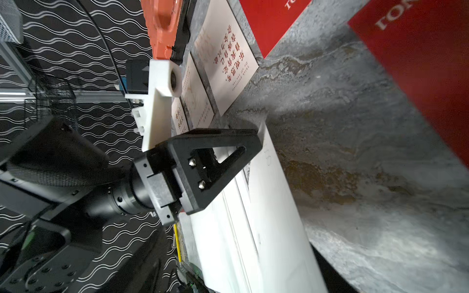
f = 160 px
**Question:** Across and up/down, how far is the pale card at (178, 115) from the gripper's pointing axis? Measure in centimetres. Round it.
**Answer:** left by 14 centimetres, down by 5 centimetres

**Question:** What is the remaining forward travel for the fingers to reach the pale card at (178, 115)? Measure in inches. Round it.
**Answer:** 14 inches

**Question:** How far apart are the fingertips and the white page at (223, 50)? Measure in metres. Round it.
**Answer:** 0.22 metres

